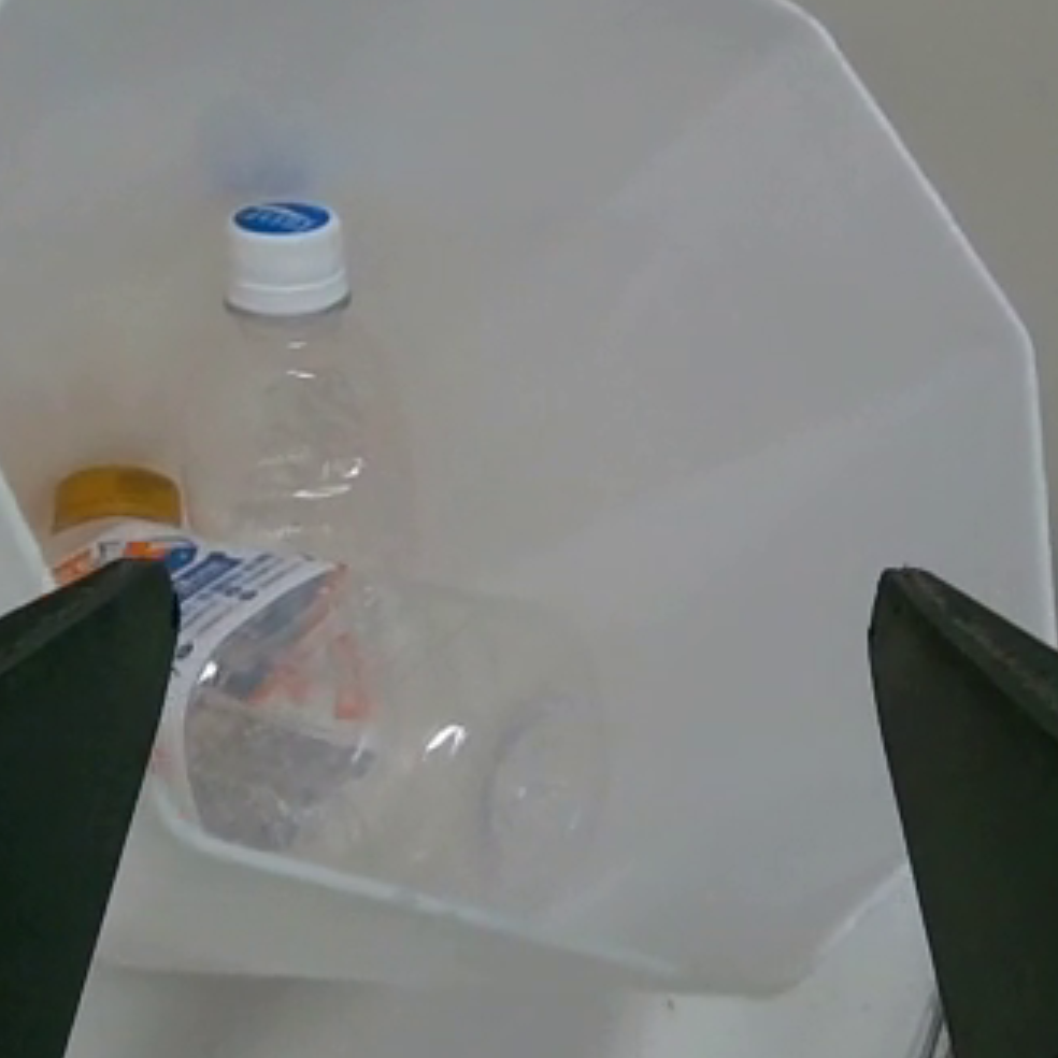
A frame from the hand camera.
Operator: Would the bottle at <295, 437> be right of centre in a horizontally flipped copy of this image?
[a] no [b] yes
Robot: b
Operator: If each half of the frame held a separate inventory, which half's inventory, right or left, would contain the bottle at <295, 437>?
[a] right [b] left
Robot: b
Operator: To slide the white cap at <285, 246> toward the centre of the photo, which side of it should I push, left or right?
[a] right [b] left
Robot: b
